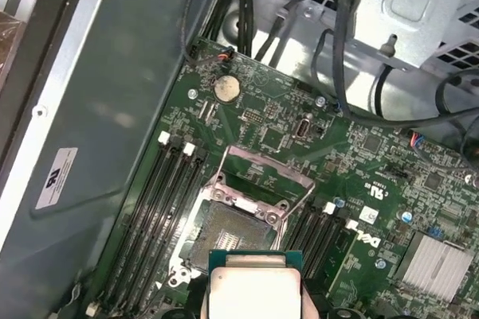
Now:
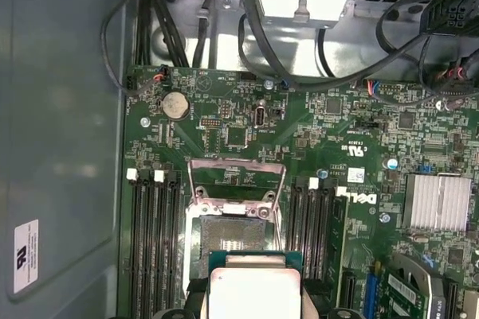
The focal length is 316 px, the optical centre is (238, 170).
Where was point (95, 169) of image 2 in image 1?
[131, 121]
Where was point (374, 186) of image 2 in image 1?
[381, 231]
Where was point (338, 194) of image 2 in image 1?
[348, 226]
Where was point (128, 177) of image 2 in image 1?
[159, 139]
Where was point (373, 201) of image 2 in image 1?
[375, 245]
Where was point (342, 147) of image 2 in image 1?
[365, 184]
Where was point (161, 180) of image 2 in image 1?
[189, 153]
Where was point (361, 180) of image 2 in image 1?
[371, 222]
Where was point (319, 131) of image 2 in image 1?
[350, 162]
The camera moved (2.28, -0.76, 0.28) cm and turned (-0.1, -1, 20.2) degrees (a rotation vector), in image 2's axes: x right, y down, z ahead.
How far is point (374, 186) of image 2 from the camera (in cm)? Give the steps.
In image 1: (381, 231)
Lens distortion: small
Corrected for the turn = (381, 231) rotated by (0.1, 1, -20.2) degrees = (400, 176)
Shift in x = 400 - 374 = 26 px
Pixels from centre = 400 - 238 = 162 px
Depth = (focal length · move right - pixels from centre · move ahead) / shift = (316 · 2.28 - 162 · 0.28) / 26 = (720.48 - 45.36) / 26 = 675.12 / 26 = 26.0 cm
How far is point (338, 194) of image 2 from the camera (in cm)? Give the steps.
In image 1: (348, 226)
Lens distortion: small
Corrected for the turn = (348, 226) rotated by (0.1, 1, -20.2) degrees = (367, 183)
Shift in x = 367 - 338 = 29 px
Pixels from centre = 367 - 238 = 129 px
Depth = (focal length · move right - pixels from centre · move ahead) / shift = (316 · 2.28 - 129 · 0.28) / 29 = (720.48 - 36.12) / 29 = 684.36 / 29 = 23.6 cm
